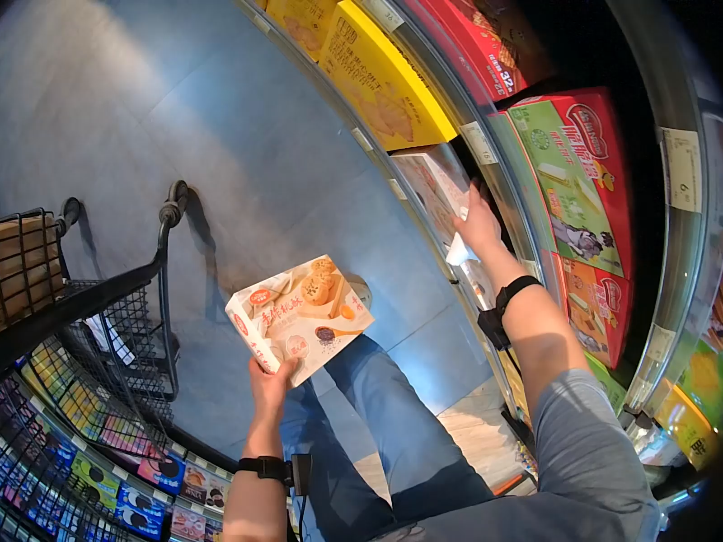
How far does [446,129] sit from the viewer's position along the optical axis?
0.36m

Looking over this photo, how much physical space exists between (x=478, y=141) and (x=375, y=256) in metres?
0.62

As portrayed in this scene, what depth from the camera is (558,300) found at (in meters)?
0.42

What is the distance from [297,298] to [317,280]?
3.10 inches

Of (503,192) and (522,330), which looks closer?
(522,330)

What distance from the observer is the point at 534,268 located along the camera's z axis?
0.42 m

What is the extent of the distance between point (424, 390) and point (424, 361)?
0.24m

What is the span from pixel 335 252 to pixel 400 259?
228 millimetres

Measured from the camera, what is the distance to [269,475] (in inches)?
11.49

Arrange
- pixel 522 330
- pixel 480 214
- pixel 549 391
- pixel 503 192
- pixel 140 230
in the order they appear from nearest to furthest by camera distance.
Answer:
pixel 549 391
pixel 522 330
pixel 503 192
pixel 480 214
pixel 140 230

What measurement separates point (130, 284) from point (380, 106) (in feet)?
1.97

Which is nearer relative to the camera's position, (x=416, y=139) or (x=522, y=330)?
(x=522, y=330)

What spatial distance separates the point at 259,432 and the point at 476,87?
0.56 m

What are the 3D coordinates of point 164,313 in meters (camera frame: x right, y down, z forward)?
(-0.568, 0.122, 0.653)

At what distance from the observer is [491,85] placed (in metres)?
0.25

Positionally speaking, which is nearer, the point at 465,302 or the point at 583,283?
the point at 583,283

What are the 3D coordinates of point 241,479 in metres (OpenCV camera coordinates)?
(-0.154, 0.280, 0.268)

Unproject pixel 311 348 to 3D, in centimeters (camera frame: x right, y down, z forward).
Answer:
(-9.2, 14.3, 49.5)

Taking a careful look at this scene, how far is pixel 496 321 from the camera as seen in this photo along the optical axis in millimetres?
368

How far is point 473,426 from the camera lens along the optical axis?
165.1 centimetres

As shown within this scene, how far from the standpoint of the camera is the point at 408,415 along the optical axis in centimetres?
47.1

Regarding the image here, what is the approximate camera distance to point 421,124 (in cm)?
39.4

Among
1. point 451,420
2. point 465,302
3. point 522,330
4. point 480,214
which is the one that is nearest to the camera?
point 522,330
